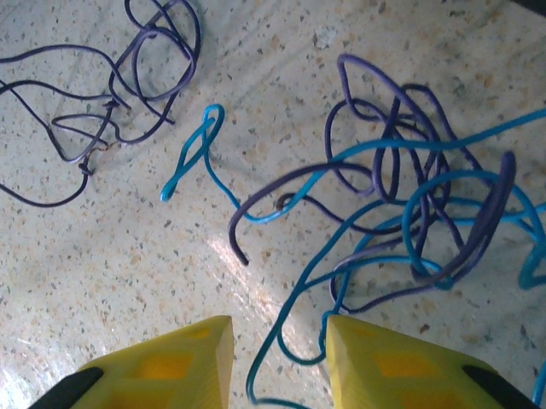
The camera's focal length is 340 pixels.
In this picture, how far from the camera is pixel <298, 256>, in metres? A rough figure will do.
Roughly 0.12 metres.
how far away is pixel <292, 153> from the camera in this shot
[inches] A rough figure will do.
5 inches from the camera.
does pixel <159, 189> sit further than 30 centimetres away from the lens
No.
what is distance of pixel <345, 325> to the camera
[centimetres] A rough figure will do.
I'd say 8 centimetres.
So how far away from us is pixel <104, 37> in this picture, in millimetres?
The depth is 155 millimetres.
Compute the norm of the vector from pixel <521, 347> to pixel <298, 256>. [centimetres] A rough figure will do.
Around 7 centimetres.
